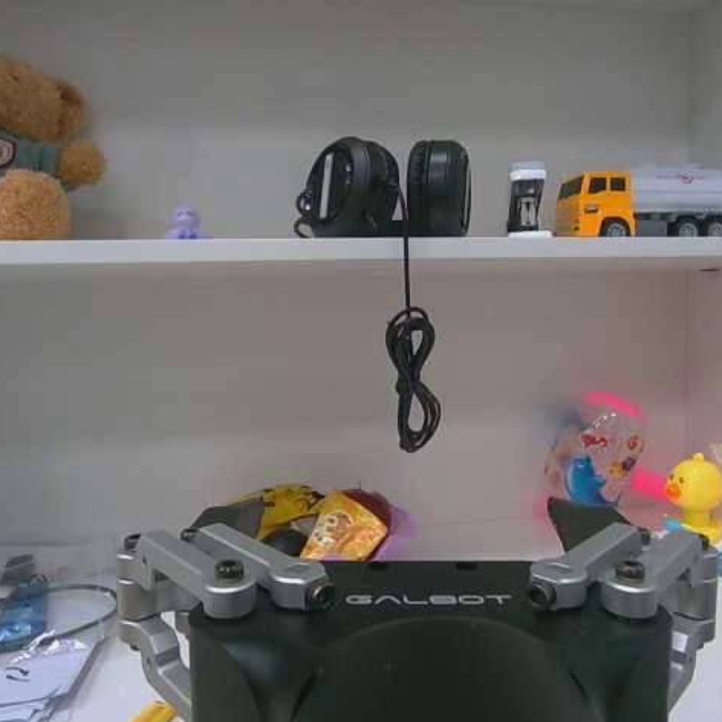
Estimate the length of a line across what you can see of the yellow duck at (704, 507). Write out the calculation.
Actual span ≈ 9.0 cm
Edges: (683, 461), (719, 540)
Span in the image = √((719 − 683)² + (540 − 461)²) = 87 px
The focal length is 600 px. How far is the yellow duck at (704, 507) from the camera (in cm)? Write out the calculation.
Depth = focal length × actual span ÷ span in the image = 600 × 9.0 ÷ 87 = 62.1 cm
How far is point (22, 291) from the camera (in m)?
0.680
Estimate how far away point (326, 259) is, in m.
0.507
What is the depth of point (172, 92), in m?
0.689
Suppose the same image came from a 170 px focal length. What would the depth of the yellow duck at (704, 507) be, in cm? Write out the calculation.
Depth = focal length × actual span ÷ span in the image = 170 × 9.0 ÷ 87 = 17.6 cm
